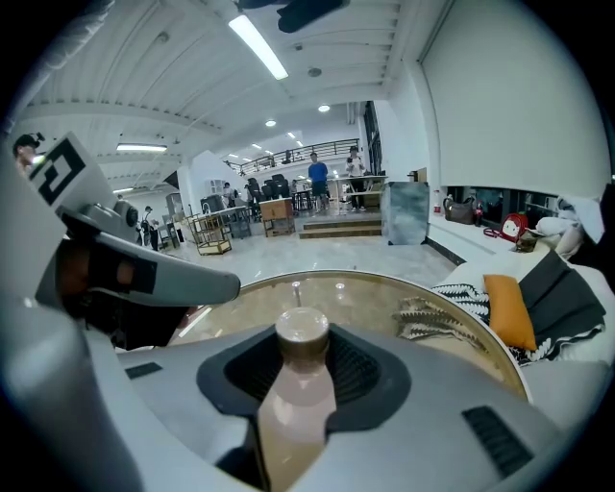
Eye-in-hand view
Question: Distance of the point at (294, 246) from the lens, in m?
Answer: 2.2 metres.

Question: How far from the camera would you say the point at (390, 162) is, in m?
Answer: 2.6 metres.

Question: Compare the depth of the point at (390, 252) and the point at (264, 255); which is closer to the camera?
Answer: The point at (390, 252).

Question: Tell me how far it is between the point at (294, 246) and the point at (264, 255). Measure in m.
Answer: 0.5 metres.

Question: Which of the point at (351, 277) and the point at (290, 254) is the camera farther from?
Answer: The point at (290, 254).

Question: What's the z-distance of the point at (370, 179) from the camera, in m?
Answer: 2.7 metres.

